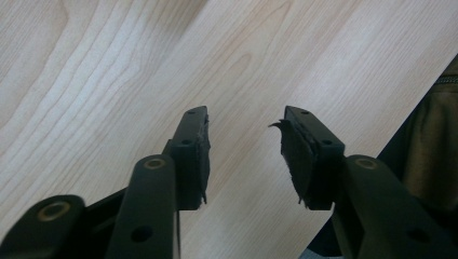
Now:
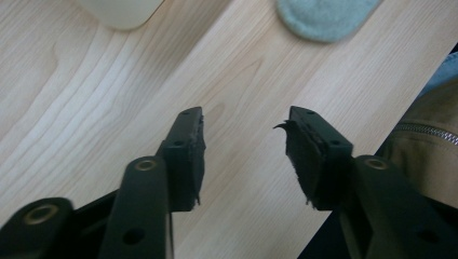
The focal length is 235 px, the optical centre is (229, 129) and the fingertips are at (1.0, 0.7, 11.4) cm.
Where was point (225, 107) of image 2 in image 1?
[252, 56]
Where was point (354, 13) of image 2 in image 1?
out of view
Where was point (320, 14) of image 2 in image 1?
out of view
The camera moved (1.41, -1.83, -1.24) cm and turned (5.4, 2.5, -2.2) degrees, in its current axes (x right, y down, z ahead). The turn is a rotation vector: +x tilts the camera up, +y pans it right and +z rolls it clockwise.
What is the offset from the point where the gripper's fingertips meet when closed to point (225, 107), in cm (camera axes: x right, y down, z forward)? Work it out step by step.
Same point in image 1: (252, 56)
Lens distortion: small
Corrected for the turn = (252, 56) rotated by (-5.4, -2.5, 2.2) degrees = (244, 81)
Shift in y = 81 - 107 = -26 px
Pixels from centre = 81 - 129 = -48 px
Depth = (focal length × move down - pixels from centre × move ahead) / shift = (235 × (-1.83) - (-48) × (-1.24)) / (-26) = (-430.05 - 59.52) / (-26) = -489.57 / (-26) = 18.8 cm
Right of the camera = (x - centre x) × depth / focal length = (225 - 229) × 18.8 / 235 = -0.3 cm
Down from the camera = (y - centre y) × depth / focal length = (107 - 129) × 18.8 / 235 = -1.8 cm
Offset = (right, down, depth) - fingertips = (-0.3, -1.8, 18.8) - (1.0, 0.7, 11.4) = (-1.3, -2.5, 7.4) cm
Between the fingers? no
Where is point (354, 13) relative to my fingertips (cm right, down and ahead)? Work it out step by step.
Same point in image 1: out of view, so can't triangulate
Estimated depth ≈ 19.0 cm
Right of the camera ≈ 10.3 cm
Down from the camera ≈ -9.5 cm
Offset = (right, down, depth) - fingertips = (10.3, -9.5, 19.0) - (1.0, 0.7, 11.4) = (9.3, -10.2, 7.6) cm
Between the fingers? no
